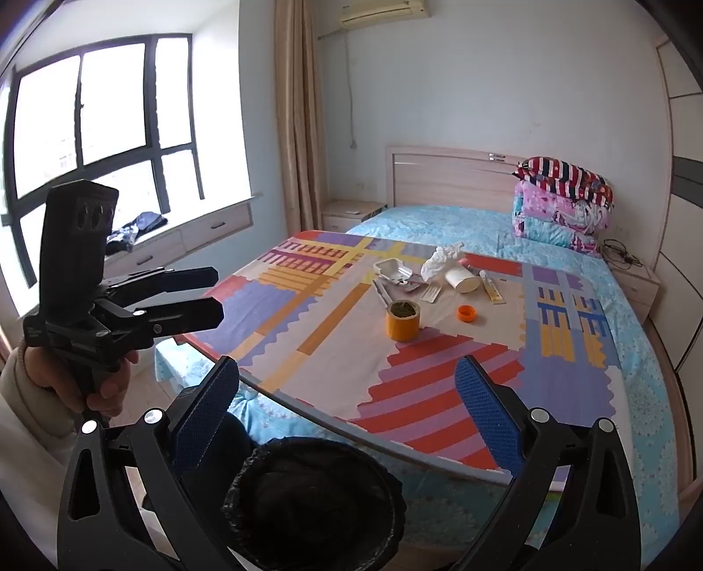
The spot at [277, 418] and the spot at [223, 200] differ in depth, and the closer of them is the spot at [277, 418].
The spot at [478, 225] is at a depth of 1.56 metres.
The distance from the camera to the spot at [458, 326] is 0.38 metres.
For the spot at [514, 231] versus the spot at [184, 454], closer to the camera is the spot at [184, 454].
From where the picture was taken, the spot at [285, 232] is about 2.08 metres away.
A string stretched from the spot at [458, 326] to the spot at [478, 225] would measure 1.42 metres.
